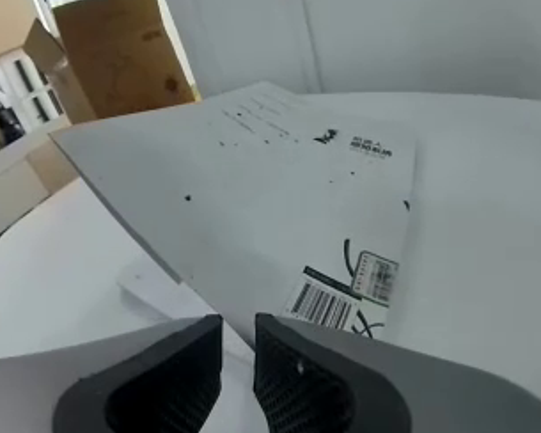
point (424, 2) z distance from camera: 337 millimeters
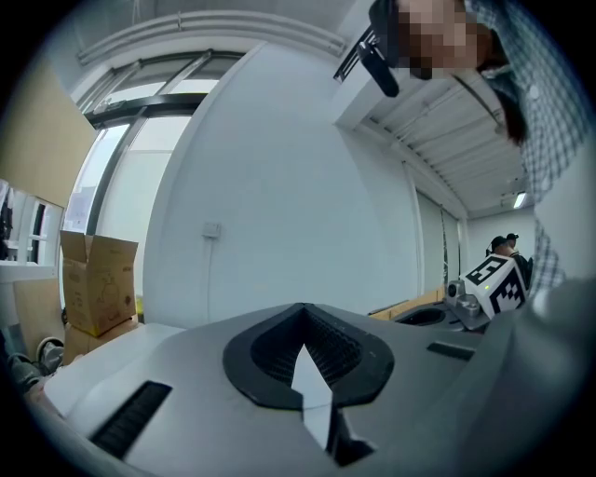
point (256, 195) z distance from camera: 739 millimeters
